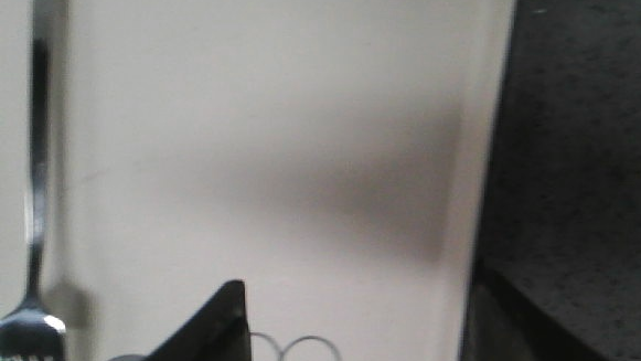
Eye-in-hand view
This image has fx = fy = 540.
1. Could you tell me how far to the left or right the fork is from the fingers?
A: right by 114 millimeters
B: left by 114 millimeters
B
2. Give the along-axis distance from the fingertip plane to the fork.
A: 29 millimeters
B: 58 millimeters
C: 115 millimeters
B
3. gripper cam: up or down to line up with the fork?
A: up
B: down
B
